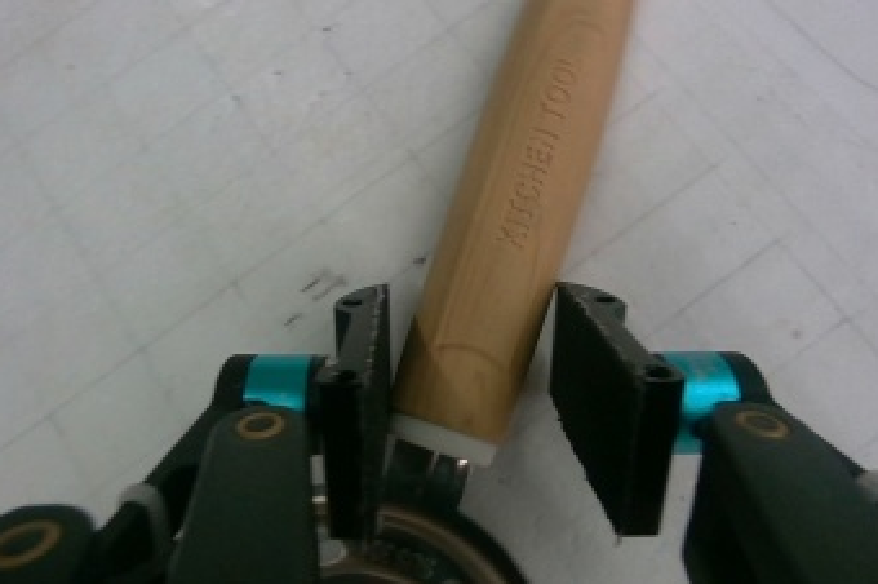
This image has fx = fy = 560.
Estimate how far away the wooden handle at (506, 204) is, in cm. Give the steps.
Physical size ≈ 1.9 cm
Endpoints: (458, 189), (571, 226)
Apparent size = √((571 - 458)² + (226 - 189)²) = 119 px
Depth = focal length · physical size / apparent size = 560 · 1.9 / 119 = 8.9 cm
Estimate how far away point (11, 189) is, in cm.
12.6
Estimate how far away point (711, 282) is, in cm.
10.9
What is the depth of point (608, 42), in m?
0.10
